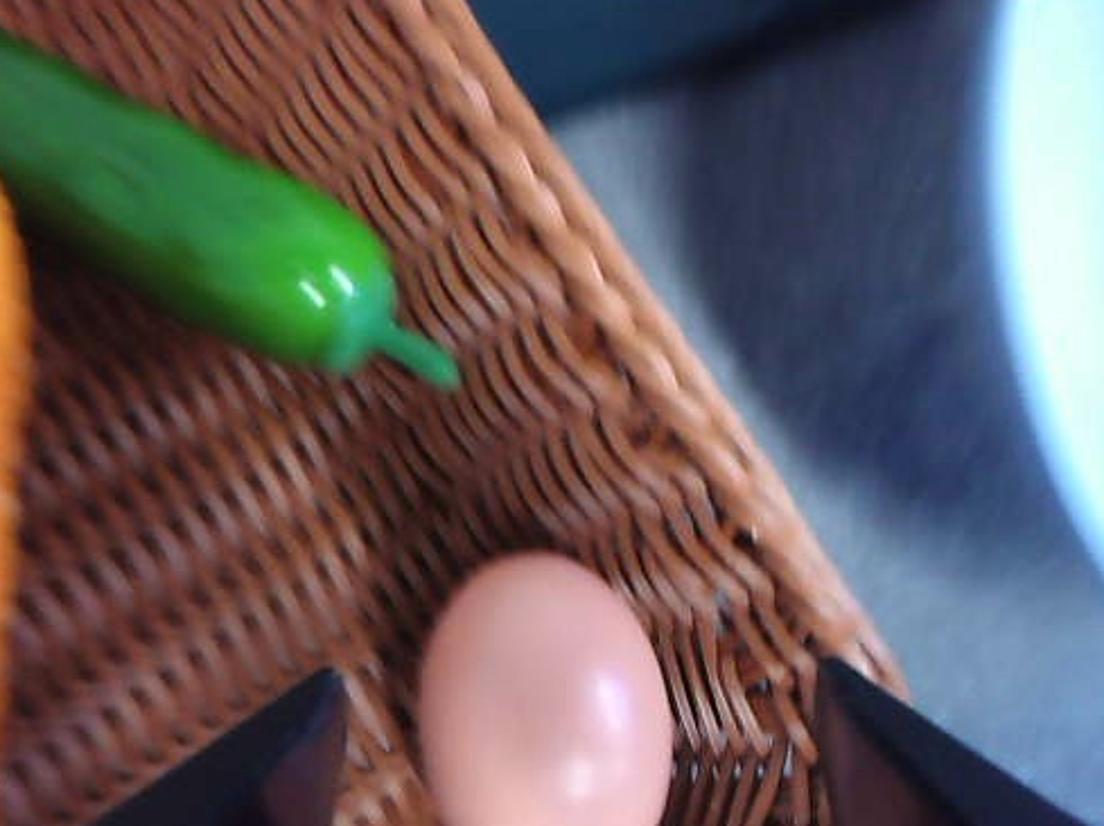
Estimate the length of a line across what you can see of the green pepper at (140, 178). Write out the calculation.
True size ≈ 2.9 cm
Edge pixels: (95, 264), (173, 119)
Size in the image = √((173 − 95)² + (264 − 119)²) = 165 px
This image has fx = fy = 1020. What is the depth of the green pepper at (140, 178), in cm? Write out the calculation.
Depth = focal length × true size ÷ size in the image = 1020 × 2.9 ÷ 165 = 17.9 cm
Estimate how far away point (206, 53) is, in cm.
20.6
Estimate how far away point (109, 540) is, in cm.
18.7
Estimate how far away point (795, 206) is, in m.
0.271
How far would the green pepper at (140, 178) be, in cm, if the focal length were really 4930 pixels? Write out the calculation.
Depth = focal length × true size ÷ size in the image = 4930 × 2.9 ÷ 165 = 86.6 cm
